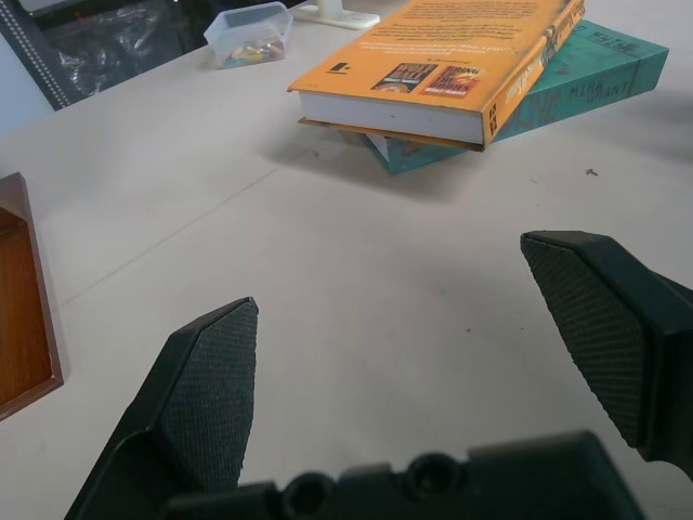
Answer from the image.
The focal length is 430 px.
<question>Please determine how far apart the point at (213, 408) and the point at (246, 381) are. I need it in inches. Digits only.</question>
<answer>0.7</answer>
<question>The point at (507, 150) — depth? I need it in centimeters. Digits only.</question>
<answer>33.7</answer>
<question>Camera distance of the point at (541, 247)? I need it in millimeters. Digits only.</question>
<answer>94</answer>
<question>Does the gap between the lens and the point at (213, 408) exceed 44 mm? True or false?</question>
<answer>True.</answer>
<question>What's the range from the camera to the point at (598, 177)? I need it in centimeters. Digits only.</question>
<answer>30.4</answer>
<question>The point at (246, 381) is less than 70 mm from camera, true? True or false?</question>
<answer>False.</answer>
